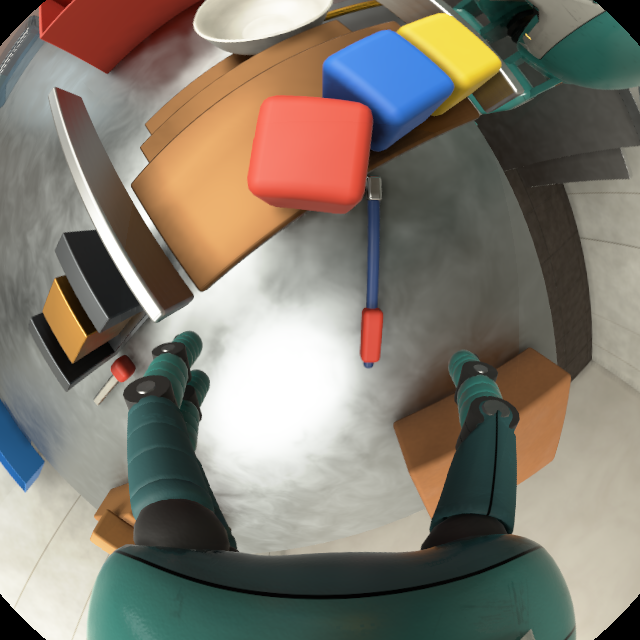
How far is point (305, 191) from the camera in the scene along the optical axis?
0.06 m

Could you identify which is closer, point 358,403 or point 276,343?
point 276,343

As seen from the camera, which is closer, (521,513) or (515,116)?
(515,116)

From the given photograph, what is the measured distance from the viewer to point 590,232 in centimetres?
83.0

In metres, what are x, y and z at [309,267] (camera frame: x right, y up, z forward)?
(-0.009, 0.045, 0.214)

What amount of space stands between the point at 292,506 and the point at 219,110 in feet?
1.52

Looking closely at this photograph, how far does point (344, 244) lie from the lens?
0.682ft

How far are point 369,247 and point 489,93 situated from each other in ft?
0.49

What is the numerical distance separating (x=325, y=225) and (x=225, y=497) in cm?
42.3

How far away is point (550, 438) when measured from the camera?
191 millimetres

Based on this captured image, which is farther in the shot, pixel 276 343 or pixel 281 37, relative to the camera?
pixel 276 343

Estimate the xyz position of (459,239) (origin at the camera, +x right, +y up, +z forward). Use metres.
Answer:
(0.130, 0.075, 0.204)

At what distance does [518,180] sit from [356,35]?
4.666 feet

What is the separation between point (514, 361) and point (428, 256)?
0.17m

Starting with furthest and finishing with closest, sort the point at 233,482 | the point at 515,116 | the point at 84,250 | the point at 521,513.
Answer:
the point at 521,513, the point at 515,116, the point at 233,482, the point at 84,250

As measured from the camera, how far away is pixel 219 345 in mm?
238

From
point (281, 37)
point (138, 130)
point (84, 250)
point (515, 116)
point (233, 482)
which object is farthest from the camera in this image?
point (515, 116)

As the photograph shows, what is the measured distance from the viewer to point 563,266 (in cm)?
101.2

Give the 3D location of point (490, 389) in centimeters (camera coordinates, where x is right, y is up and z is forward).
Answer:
(6.8, -2.8, 8.3)

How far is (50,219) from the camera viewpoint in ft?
0.61

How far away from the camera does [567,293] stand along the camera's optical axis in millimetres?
1064

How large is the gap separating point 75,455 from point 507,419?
75.8 cm

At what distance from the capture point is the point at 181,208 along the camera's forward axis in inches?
3.62
